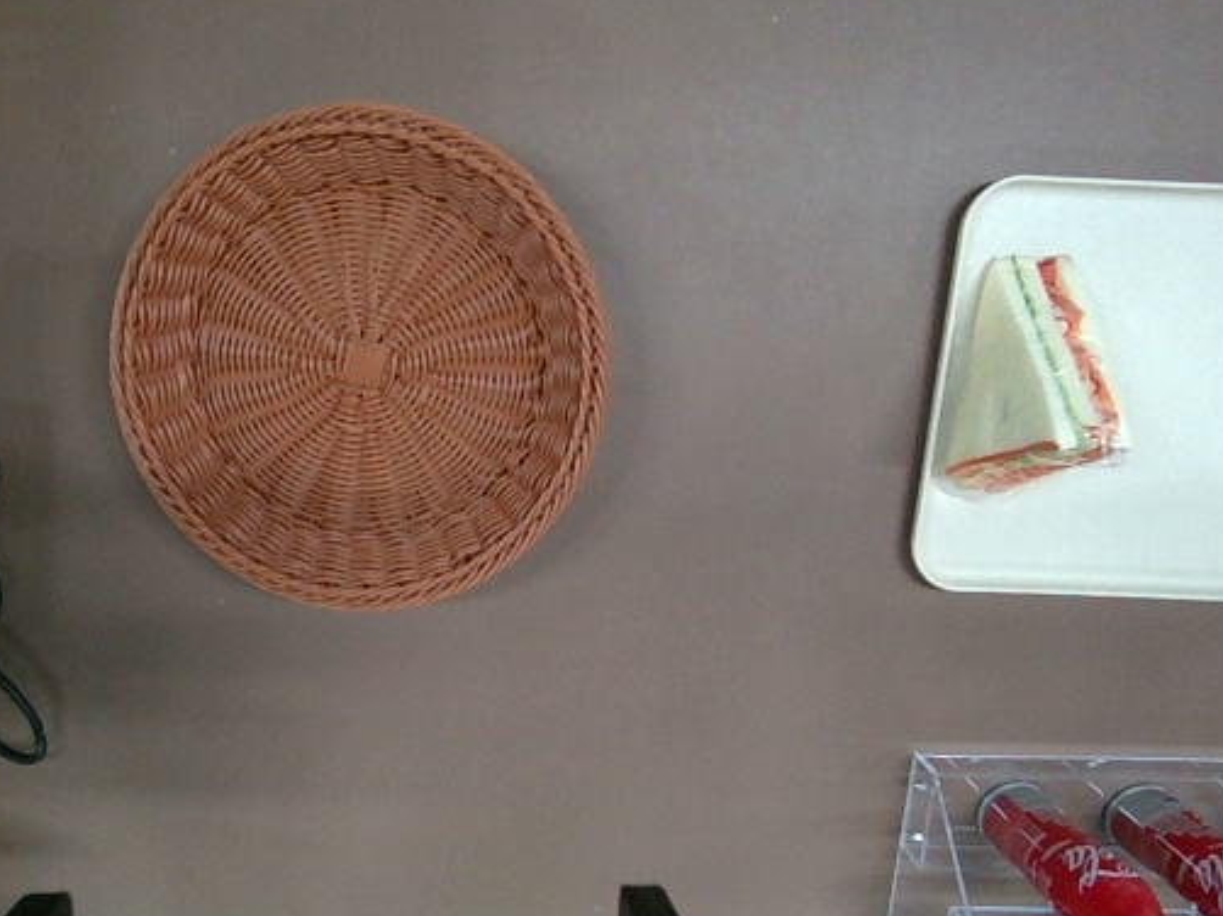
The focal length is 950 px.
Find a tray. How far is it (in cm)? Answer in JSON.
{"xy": [1160, 554], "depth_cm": 63.5}
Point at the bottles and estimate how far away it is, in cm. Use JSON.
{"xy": [1102, 905], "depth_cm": 57.0}
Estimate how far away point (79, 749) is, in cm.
67.7
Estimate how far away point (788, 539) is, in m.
0.638
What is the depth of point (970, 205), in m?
0.580
